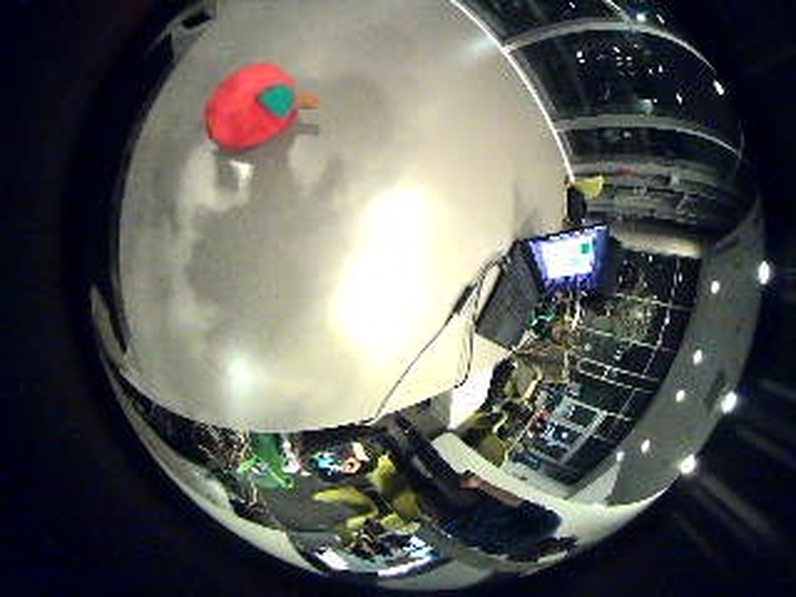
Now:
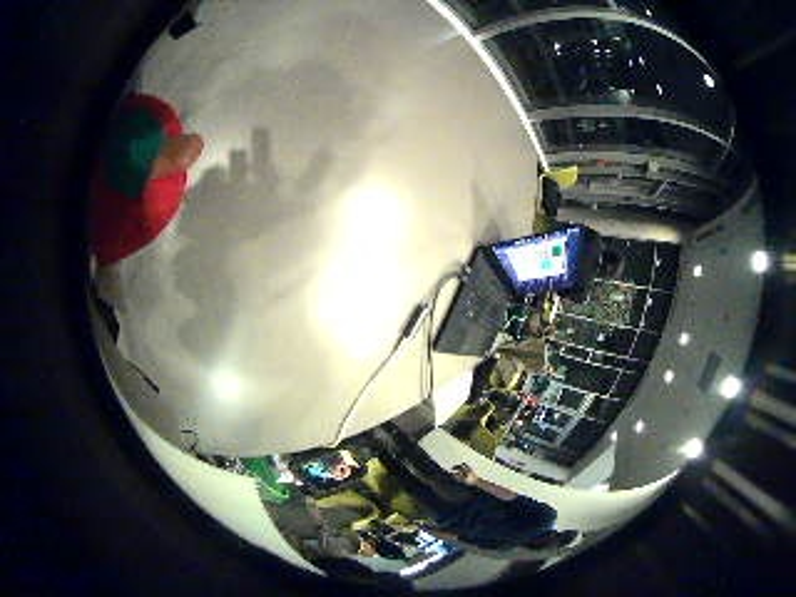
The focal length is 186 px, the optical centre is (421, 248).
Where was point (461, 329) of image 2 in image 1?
[498, 317]
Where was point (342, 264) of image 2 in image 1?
[416, 238]
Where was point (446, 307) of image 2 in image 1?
[488, 293]
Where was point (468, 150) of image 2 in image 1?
[510, 155]
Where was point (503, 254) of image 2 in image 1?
[538, 249]
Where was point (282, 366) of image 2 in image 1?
[351, 327]
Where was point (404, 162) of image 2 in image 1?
[464, 160]
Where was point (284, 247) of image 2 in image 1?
[375, 216]
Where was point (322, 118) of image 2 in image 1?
[407, 116]
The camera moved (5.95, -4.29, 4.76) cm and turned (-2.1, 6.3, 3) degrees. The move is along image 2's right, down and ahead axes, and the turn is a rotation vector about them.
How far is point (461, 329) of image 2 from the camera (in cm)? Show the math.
Same point in image 1: (498, 317)
Lens distortion: small
Without the rotation = (498, 317) rotated by (2.1, -6.3, -3) degrees = (477, 303)
Parallax in y = 303 - 329 = -26 px
Pixels from centre = 303 - 248 = 55 px
Depth = (focal length × move down - pixels from centre × move ahead) / parallax = (186 × (-4.29) - 55 × 4.76) / (-26) = (-797.94 - 261.8) / (-26) = -1059.74 / (-26) = 40.8 cm
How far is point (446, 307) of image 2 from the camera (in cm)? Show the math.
Same point in image 1: (488, 293)
Lens distortion: small
Without the rotation = (488, 293) rotated by (2.1, -6.3, -3) degrees = (467, 282)
Parallax in y = 282 - 307 = -25 px
Pixels from centre = 282 - 248 = 34 px
Depth = (focal length × move down - pixels from centre × move ahead) / parallax = (186 × (-4.29) - 34 × 4.76) / (-25) = (-797.94 - 161.84) / (-25) = -959.78 / (-25) = 38.4 cm
